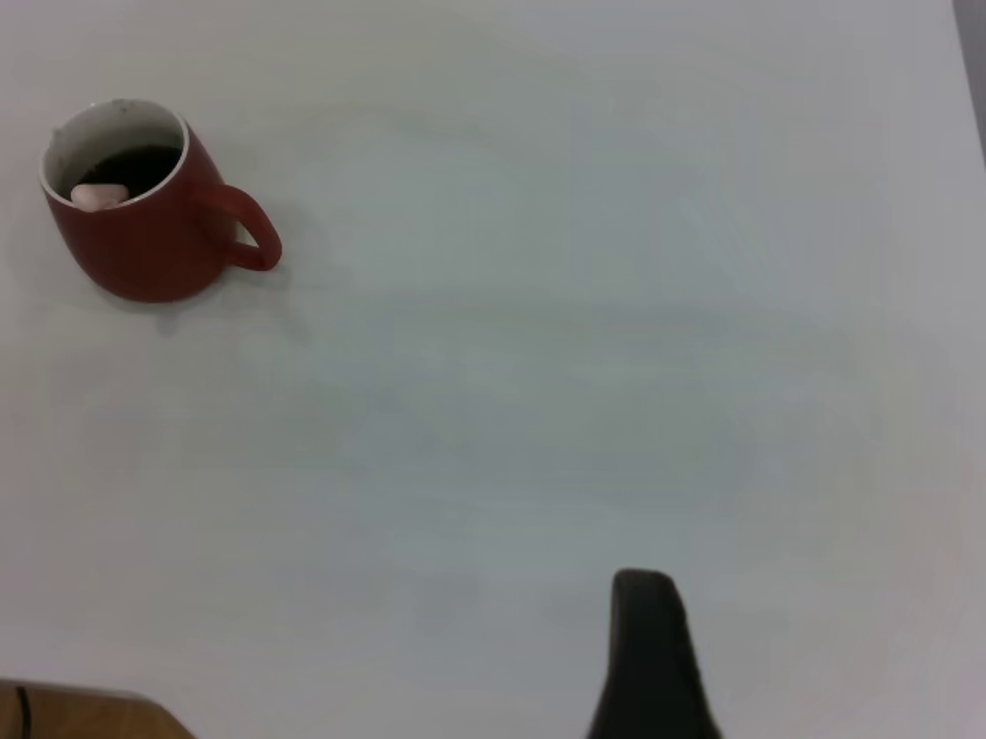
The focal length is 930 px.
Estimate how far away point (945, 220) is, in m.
0.600
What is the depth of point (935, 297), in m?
0.572
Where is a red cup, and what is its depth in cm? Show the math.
Pixel: (147, 254)
Edge pixels: (83, 270), (211, 159)
Size in pixels = sqrt((211 - 83)**2 + (270 - 159)**2) = 169 px
Actual size ~ 10.2 cm
Depth = focal length * actual size / size in pixels = 930 * 10.2 / 169 = 56.1 cm
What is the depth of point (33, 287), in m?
0.578
